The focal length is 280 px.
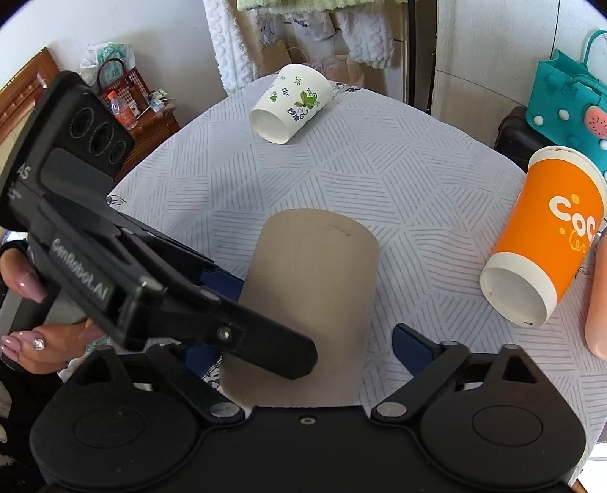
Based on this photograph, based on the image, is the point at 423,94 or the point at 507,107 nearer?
the point at 507,107

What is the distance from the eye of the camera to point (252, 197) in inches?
10.23

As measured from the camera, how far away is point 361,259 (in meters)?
0.132

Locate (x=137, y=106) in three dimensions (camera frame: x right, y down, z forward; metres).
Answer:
(-0.657, -0.610, 0.821)

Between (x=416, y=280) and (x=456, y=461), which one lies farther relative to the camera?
(x=416, y=280)

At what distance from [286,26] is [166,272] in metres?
1.449

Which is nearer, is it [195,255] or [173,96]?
[195,255]

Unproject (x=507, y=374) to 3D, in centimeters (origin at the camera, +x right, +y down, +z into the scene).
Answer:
(6.5, 3.6, 6.9)

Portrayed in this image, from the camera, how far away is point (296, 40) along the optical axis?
3.513 feet

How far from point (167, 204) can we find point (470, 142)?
13.46 inches

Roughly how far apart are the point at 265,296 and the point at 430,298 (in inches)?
4.96

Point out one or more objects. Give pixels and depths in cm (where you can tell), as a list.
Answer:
- peach bottle [597, 299]
- orange cup [546, 238]: 12.8 cm
- white leaf-print cup [292, 102]: 25.3 cm
- teal bag [569, 99]

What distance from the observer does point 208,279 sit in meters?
0.182

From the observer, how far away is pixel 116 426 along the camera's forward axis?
43mm

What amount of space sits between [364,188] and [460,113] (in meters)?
0.815

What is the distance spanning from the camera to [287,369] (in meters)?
0.100

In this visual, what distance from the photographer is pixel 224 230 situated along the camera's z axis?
0.247 m

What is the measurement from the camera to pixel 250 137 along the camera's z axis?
1.017 ft
